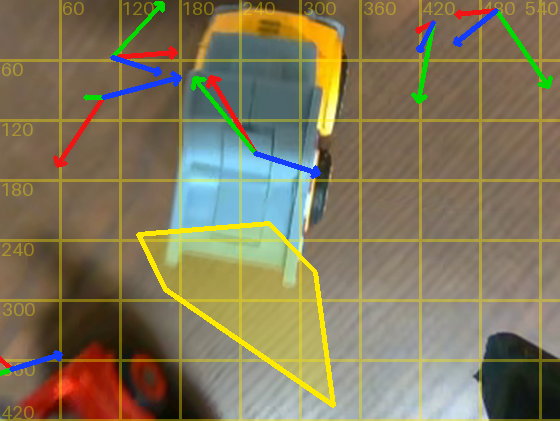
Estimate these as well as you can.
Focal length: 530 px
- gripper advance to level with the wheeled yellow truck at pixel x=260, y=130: 8.7 cm.
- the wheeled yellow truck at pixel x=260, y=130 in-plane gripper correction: Right: 0.9 cm, then up: 1.4 cm.
